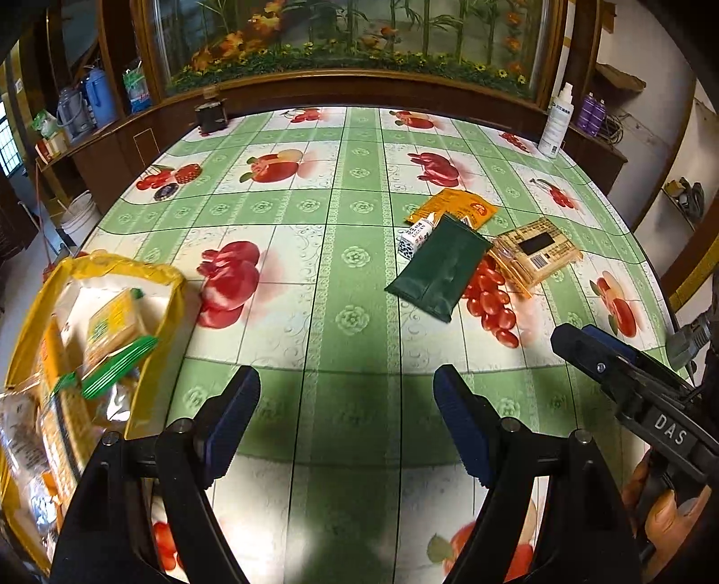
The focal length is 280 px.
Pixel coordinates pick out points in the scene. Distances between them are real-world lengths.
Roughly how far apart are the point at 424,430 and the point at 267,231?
0.672ft

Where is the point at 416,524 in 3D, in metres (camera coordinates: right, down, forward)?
(0.039, 0.128, 0.111)

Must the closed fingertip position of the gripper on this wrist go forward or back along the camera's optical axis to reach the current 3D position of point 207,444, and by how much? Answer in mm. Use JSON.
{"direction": "back", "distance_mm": 65}

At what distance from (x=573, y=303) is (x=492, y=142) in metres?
0.340

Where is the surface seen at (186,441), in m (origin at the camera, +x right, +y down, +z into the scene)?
(-0.047, 0.044, 0.064)

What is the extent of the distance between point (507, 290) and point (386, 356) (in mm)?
120

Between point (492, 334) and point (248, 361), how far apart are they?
17.1 centimetres

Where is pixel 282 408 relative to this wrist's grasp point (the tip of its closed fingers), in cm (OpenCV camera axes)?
(-3.7, 3.3, 2.2)

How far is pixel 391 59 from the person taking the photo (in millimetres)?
812

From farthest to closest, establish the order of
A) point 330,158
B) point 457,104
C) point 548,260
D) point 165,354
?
point 457,104, point 330,158, point 548,260, point 165,354

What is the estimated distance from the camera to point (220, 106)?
0.384m

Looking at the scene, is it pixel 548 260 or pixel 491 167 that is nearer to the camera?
pixel 548 260

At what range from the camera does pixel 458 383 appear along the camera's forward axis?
9.5 cm

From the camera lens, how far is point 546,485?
0.371 ft

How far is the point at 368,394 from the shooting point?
0.521 ft

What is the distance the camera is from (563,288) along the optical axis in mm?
206

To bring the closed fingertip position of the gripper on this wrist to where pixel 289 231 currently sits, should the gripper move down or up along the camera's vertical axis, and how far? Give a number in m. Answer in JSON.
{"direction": "up", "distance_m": 0.092}

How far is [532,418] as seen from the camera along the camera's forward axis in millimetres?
142

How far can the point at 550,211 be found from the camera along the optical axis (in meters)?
0.276

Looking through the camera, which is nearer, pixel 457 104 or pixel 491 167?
pixel 491 167

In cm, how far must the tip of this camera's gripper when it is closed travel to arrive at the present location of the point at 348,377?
3.8

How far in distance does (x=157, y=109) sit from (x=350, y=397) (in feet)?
4.714

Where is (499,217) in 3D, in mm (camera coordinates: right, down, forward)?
(168, -85, 262)

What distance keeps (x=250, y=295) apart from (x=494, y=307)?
18.7cm

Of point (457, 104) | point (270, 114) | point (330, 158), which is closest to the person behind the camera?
point (330, 158)

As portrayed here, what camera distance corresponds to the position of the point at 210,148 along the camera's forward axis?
0.366m
